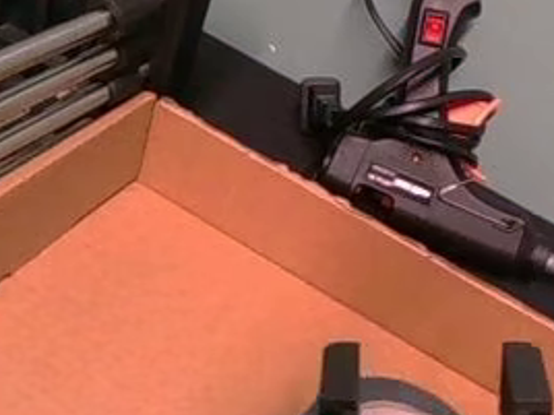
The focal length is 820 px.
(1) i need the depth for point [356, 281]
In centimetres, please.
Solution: approximately 29 centimetres
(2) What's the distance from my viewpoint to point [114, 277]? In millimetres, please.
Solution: approximately 286 millimetres
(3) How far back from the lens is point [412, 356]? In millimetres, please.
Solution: approximately 292 millimetres
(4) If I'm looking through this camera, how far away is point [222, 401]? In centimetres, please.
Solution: approximately 26 centimetres
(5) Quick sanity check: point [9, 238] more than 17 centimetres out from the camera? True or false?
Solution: true
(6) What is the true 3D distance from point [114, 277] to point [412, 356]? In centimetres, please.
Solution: approximately 11 centimetres
